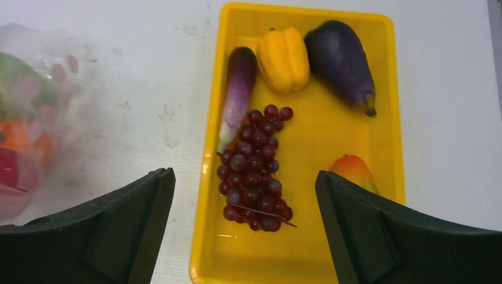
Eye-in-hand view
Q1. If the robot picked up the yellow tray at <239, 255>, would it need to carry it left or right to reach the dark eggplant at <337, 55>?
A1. Right.

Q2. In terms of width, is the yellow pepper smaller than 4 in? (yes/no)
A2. Yes.

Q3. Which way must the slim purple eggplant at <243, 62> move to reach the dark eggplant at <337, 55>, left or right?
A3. Right.

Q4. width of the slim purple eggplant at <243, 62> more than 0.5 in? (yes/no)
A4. Yes.

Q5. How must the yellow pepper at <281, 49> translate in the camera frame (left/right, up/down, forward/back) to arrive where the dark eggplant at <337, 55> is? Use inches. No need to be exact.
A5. Right 3 in; down 0 in; forward 0 in.

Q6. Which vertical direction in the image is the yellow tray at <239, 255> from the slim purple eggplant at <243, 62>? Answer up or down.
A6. Down.

